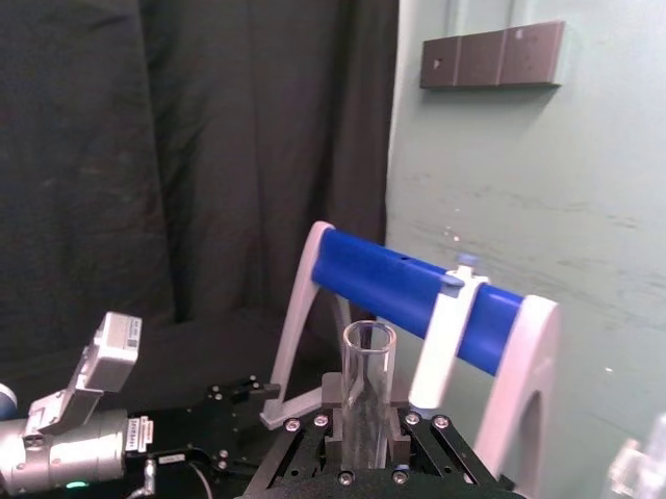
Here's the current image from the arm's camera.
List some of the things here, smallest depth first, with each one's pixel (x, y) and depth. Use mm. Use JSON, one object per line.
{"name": "clear plastic object", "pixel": [377, 343], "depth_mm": 122}
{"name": "blue and white rack", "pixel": [511, 337], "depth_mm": 324}
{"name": "black curtain", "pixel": [172, 164], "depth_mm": 728}

